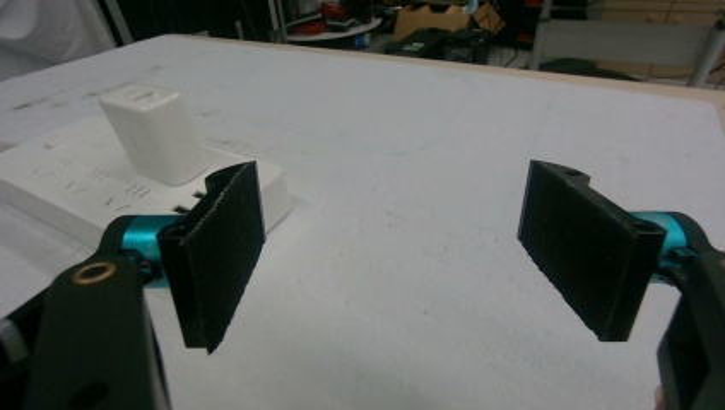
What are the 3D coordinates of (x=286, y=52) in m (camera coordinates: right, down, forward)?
(-0.107, -0.216, 0.525)

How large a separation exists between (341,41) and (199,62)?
96.66 inches

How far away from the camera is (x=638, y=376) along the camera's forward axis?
14.4 centimetres

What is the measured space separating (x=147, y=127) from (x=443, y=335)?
0.590 ft

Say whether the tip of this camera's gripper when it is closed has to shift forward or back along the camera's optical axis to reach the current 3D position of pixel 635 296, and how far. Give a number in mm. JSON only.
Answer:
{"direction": "back", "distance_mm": 41}

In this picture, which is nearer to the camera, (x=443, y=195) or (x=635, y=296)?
(x=635, y=296)

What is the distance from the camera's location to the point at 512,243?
0.20 metres

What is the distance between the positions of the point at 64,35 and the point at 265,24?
120.3cm

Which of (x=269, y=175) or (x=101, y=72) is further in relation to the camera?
(x=101, y=72)

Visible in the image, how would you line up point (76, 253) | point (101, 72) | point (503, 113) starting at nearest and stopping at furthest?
1. point (76, 253)
2. point (503, 113)
3. point (101, 72)

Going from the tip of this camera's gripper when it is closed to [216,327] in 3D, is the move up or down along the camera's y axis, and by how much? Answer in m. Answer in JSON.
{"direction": "down", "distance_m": 0.020}

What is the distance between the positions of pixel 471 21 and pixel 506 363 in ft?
8.17

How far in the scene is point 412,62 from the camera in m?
0.45

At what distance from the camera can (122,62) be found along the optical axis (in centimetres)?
54.6

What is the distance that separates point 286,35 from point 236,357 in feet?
9.12

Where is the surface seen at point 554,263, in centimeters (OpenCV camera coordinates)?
(4.9, 1.5, 9.3)

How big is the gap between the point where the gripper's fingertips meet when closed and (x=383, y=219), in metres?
0.11

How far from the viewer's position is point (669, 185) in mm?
233

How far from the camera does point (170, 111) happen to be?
19.7cm

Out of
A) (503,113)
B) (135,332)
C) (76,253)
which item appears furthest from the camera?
(503,113)

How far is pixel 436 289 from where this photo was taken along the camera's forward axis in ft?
0.60

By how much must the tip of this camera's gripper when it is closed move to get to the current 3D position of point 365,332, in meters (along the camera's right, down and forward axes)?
(-0.008, 0.051, 0.055)

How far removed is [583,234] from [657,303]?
127mm

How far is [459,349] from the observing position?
15.8 centimetres

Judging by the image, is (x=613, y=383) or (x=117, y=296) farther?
(x=613, y=383)

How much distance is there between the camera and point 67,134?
286 mm

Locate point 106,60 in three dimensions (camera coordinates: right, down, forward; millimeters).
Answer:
(-386, -218, 557)
